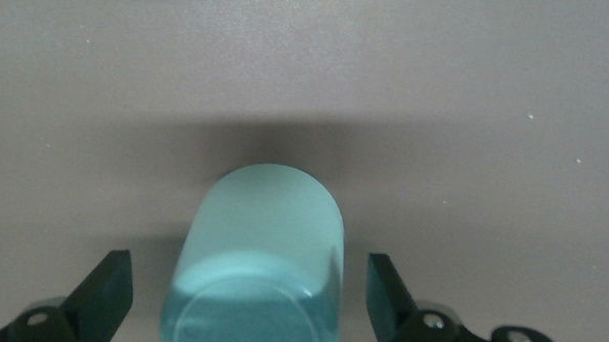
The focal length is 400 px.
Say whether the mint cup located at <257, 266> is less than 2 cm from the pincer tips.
No

